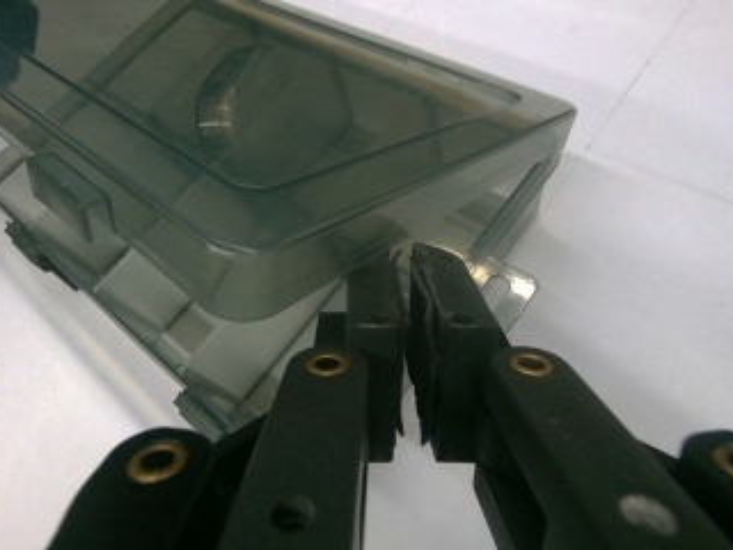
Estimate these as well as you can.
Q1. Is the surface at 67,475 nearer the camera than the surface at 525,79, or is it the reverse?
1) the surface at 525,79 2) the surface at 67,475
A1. 2)

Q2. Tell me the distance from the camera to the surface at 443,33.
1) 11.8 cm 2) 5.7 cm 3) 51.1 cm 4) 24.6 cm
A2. 4)

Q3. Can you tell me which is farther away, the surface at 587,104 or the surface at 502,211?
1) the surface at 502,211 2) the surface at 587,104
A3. 2)

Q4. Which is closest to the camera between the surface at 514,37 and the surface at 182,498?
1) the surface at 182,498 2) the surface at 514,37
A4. 1)

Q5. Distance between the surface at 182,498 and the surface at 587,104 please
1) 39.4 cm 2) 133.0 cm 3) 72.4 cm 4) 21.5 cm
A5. 4)

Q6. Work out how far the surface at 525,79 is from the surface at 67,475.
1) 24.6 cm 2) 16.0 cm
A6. 1)

